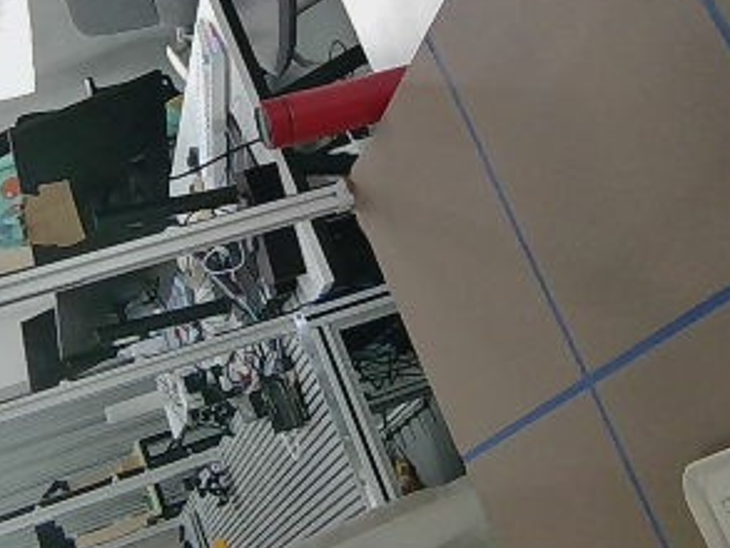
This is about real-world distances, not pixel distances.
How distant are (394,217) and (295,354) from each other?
82.6 cm

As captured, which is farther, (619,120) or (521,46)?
(521,46)

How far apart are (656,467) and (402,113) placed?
1.670ft

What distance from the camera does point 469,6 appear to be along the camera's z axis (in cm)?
112.1

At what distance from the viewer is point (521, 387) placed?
4.180 ft

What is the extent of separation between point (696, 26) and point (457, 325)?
615mm

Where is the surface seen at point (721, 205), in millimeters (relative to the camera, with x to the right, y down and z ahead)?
(264, -52, 866)

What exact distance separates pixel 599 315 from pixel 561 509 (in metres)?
0.290

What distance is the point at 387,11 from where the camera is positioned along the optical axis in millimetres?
1542

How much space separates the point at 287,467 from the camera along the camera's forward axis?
253.4 centimetres

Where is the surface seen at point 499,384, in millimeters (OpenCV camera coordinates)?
(152, 124, 1327)

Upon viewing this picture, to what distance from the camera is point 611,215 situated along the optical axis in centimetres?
100.9

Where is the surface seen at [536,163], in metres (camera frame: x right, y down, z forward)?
(0.163, -0.106, 1.098)

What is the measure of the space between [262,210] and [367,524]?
2.291 feet

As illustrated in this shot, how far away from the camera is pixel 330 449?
220.6cm

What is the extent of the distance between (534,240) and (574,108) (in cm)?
17.9

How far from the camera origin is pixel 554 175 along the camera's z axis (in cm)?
107.7

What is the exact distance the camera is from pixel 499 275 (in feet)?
4.074

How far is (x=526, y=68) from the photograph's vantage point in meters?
1.059
